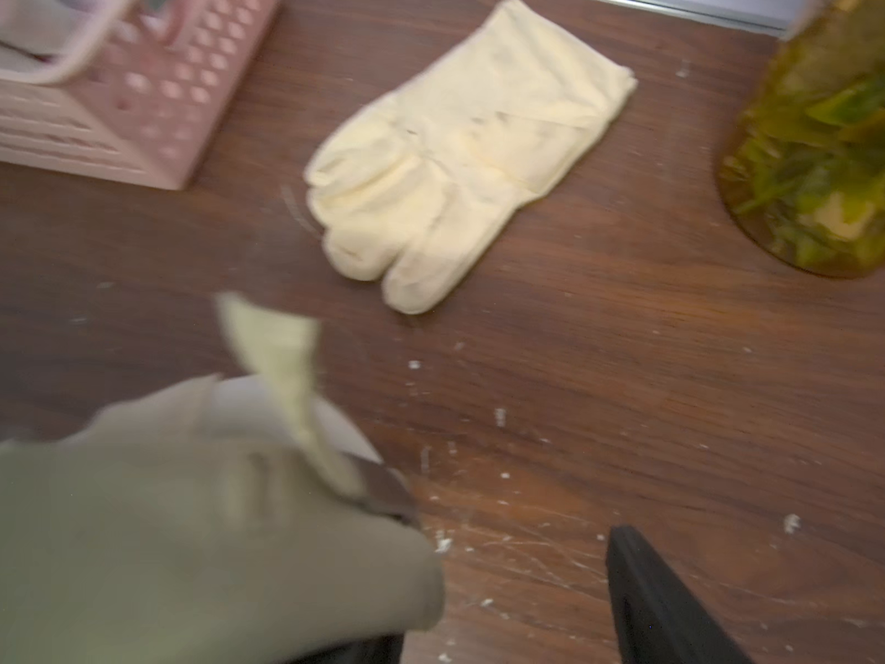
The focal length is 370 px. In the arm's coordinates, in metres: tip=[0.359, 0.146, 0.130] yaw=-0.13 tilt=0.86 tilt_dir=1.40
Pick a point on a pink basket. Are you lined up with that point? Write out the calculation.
Pink basket: pixel (116, 114)
Where the gripper would land if lowered vertically: (486, 521)
Gap right in the picture ≈ -0.210 m
Gap up in the picture ≈ 0.191 m
Picture right, in the arm's axes = (cos(yaw), sin(yaw)) = (cos(-0.13), sin(-0.13)) = (0.992, -0.130)
Picture up, in the arm's axes = (-sin(yaw), cos(yaw)) = (0.130, 0.992)
Move = gap right * picture right + gap up * picture up = -0.210 * (0.992, -0.130) + 0.191 * (0.130, 0.992) = (-0.183, 0.217) m
Goal = tip + move = (0.359, 0.146) + (-0.183, 0.217) = (0.176, 0.363) m
Length of the move = sqrt((-0.183)^2 + 0.217^2) = 0.284 m
Lined up (within 0.02 m)? 0.284 >= 0.02, so no
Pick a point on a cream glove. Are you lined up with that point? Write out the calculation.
Cream glove: pixel (467, 144)
Where the gripper would land if lowered vertically: (486, 521)
Gap right in the picture ≈ -0.019 m
Gap up in the picture ≈ 0.235 m
Picture right, in the arm's axes = (cos(yaw), sin(yaw)) = (cos(-0.13), sin(-0.13)) = (0.992, -0.130)
Picture up, in the arm's axes = (-sin(yaw), cos(yaw)) = (0.130, 0.992)
Move = gap right * picture right + gap up * picture up = -0.019 * (0.992, -0.130) + 0.235 * (0.130, 0.992) = (0.012, 0.236) m
Goal = tip + move = (0.359, 0.146) + (0.012, 0.236) = (0.371, 0.382) m
Length of the move = sqrt(0.012^2 + 0.236^2) = 0.236 m
Lined up (within 0.02 m)? 0.236 >= 0.02, so no
